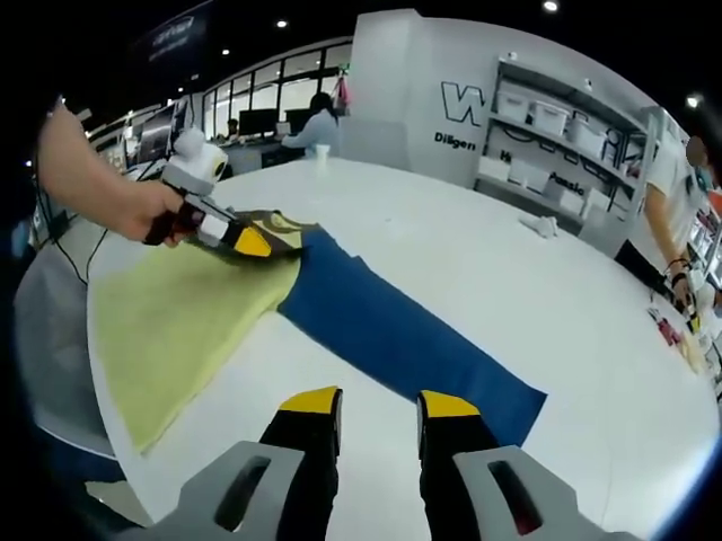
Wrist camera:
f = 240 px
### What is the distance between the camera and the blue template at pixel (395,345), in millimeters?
242 mm

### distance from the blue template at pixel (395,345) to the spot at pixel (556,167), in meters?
2.634 m

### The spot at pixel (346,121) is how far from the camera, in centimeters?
110.1 cm

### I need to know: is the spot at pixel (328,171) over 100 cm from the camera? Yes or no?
no

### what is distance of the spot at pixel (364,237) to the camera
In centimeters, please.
42.7 cm

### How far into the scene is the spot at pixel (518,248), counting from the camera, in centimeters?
48.9 cm

